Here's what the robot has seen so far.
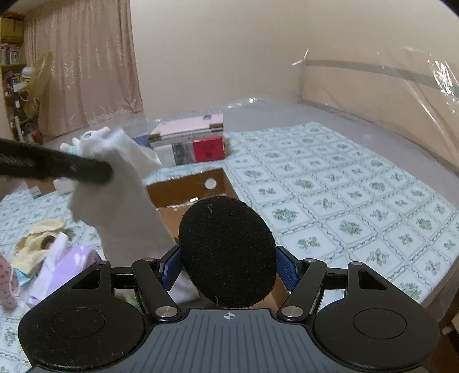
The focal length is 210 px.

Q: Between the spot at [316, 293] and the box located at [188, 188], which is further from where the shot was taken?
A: the box located at [188, 188]
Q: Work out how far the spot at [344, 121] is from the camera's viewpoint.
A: 37.5 inches
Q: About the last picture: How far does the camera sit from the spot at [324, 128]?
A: 33.4 inches
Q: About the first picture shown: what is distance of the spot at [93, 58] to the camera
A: 58.2 inches
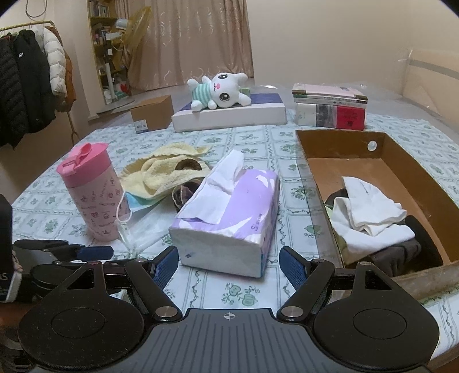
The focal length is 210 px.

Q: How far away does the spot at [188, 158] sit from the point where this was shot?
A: 14.6 inches
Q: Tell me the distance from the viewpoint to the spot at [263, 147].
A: 19.0 inches
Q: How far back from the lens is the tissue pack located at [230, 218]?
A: 8.1 inches
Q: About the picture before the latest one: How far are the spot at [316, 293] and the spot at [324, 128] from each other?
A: 36.9 inches
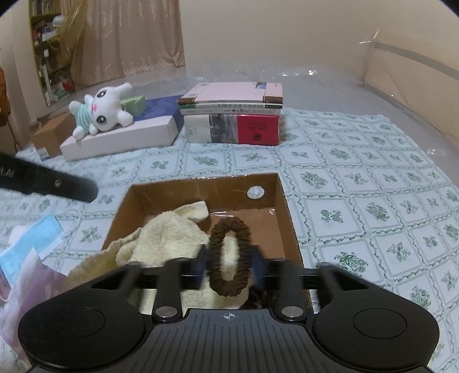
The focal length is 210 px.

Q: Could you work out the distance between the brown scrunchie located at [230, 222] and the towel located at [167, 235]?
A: 3.6 inches
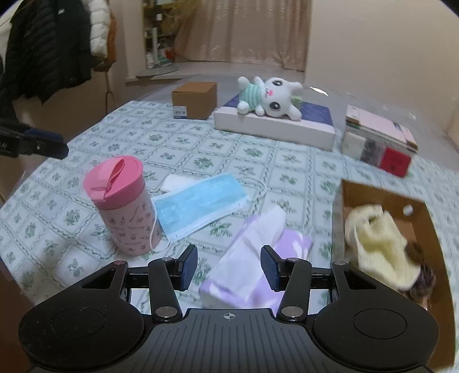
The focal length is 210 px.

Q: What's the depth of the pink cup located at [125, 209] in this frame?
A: 10.1 inches
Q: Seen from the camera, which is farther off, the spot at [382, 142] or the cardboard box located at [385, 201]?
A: the spot at [382, 142]
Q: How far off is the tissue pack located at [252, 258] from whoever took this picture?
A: 9.3 inches
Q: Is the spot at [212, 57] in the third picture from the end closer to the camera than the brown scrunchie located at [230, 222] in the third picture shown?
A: no
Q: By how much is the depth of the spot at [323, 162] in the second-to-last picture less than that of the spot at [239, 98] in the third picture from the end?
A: 7.3 inches
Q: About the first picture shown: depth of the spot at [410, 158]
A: 22.3 inches
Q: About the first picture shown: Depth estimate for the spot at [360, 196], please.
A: 17.0 inches
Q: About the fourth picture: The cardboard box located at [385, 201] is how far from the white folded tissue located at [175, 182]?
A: 16.9 inches
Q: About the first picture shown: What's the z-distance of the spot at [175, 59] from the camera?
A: 46.4 inches
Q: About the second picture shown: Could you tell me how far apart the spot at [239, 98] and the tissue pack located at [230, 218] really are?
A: 19.9 inches
